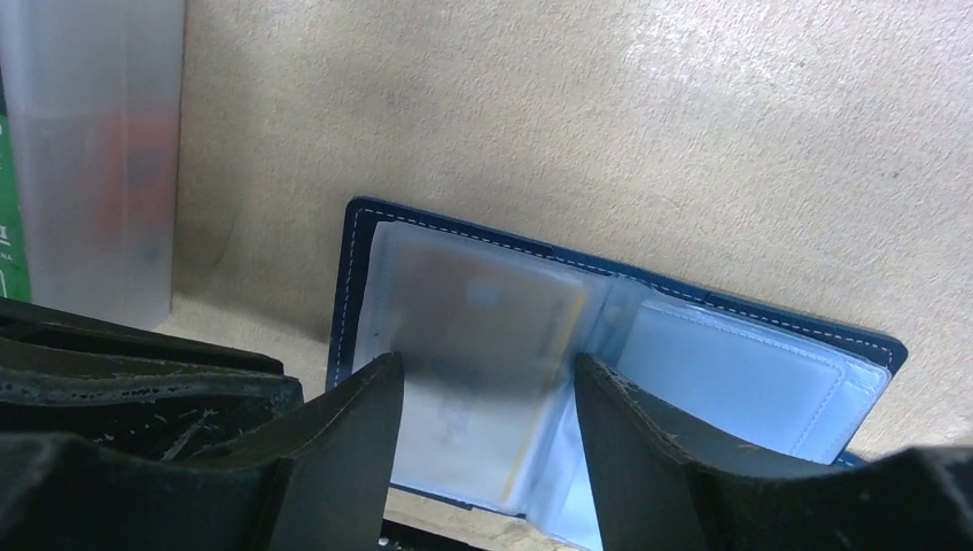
> Someone sees this photo reflected in a mirror. Which half, left or right, should they look at to find the green label near (15, 281)?
right
> If you cut the picture in two and binned the half without the green label near (15, 281), which half, right or left, did you bin?
right
